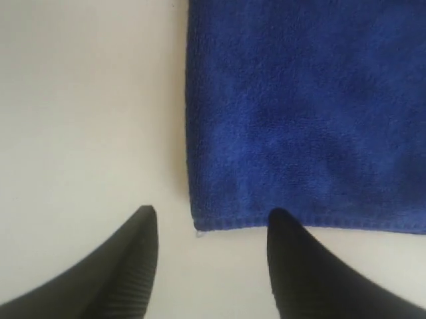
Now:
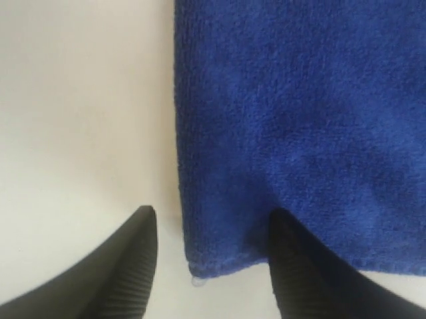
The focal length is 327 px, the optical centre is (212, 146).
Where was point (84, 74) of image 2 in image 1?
[111, 75]
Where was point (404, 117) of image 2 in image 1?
[345, 114]
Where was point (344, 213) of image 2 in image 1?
[307, 182]
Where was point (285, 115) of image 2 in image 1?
[265, 111]
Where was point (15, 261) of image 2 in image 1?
[40, 228]
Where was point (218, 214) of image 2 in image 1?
[215, 183]
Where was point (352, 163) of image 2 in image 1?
[310, 147]
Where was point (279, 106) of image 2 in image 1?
[261, 104]
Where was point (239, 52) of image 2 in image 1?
[234, 64]
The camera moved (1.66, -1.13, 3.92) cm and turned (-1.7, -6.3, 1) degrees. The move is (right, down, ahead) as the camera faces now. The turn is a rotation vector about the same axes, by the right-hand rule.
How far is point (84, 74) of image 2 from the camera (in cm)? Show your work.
In image 1: (111, 75)
Lens distortion: small
With the camera's turn undone = (111, 75) rotated by (1.7, 6.3, -1) degrees = (147, 68)
Disparity in x = 147 − 84 = 63 px
Pixels from centre = 147 − 212 = -65 px
Depth = (focal length × move right − pixels from centre × move ahead) / disparity = (327 × 1.66 − (-65) × 3.92) / 63 = (542.82 − (-254.8)) / 63 = 797.62 / 63 = 12.7 cm
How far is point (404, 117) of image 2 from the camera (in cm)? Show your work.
In image 1: (345, 114)
Lens distortion: small
With the camera's turn undone = (345, 114) rotated by (1.7, 6.3, -1) degrees = (389, 99)
Disparity in y = 99 − 117 = -18 px
Pixels from centre = 99 − 146 = -47 px
Depth = (focal length × move down − pixels from centre × move ahead) / disparity = (327 × (-1.13) − (-47) × 3.92) / (-18) = (-369.51 − (-184.24)) / (-18) = -185.27 / (-18) = 10.3 cm
